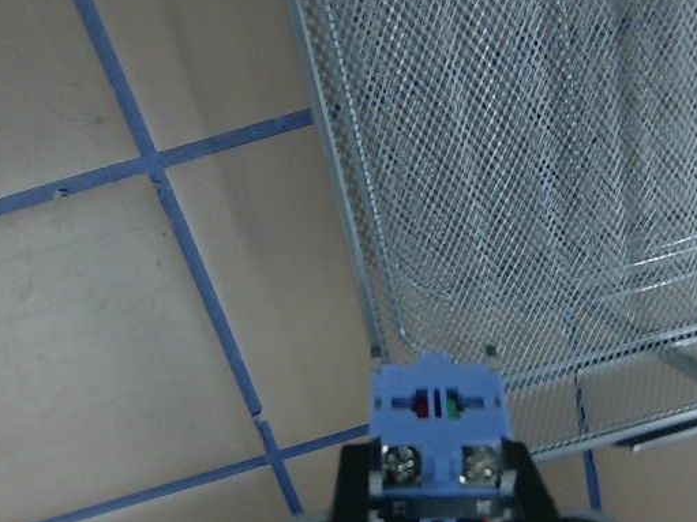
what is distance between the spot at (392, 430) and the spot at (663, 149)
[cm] 32.5 cm
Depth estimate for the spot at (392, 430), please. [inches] 5.6 in
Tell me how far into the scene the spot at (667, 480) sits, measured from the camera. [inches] 21.2 in
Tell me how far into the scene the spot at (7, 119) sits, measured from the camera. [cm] 37.8 cm
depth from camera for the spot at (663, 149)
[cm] 38.6 cm
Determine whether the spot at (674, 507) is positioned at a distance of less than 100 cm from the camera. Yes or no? Yes
